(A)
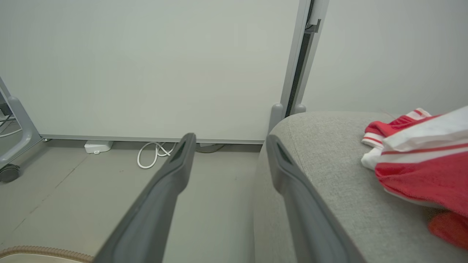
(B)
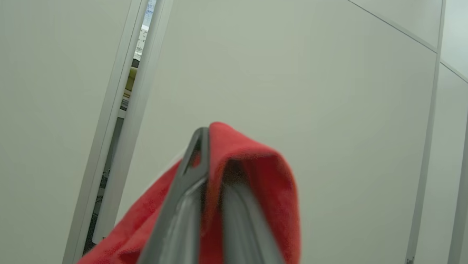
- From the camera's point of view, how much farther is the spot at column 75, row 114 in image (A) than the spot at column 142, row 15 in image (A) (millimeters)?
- Roughly 168 mm.
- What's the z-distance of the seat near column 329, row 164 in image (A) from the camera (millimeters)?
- Roughly 226 mm.
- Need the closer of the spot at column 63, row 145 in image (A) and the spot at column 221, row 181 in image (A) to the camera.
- The spot at column 221, row 181 in image (A).
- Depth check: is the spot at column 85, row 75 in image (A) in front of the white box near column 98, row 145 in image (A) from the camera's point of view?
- Yes.
